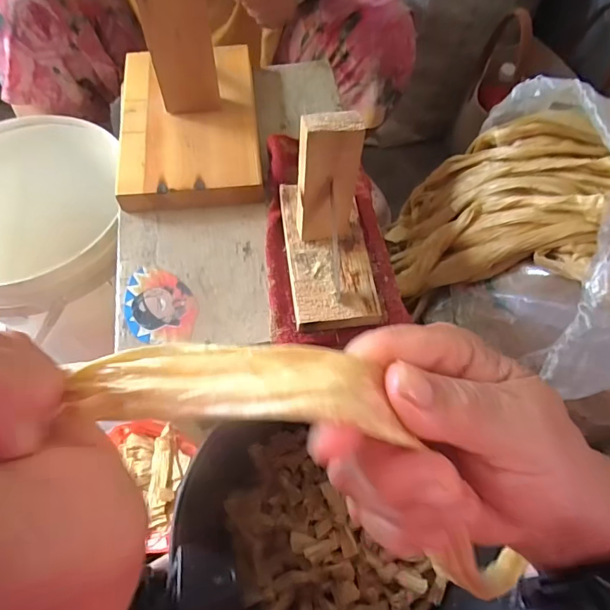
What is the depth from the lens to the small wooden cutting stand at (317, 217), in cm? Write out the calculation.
Edges: (315, 114), (341, 329)
Physical size across the view ≈ 17.3 cm
Size in pixels = √((341 - 315)² + (329 - 114)²) = 217 px
Focal length ≈ 460 px
Distance = focal length · physical size / size in pixels = 460 · 17.3 / 217 = 36.7 cm
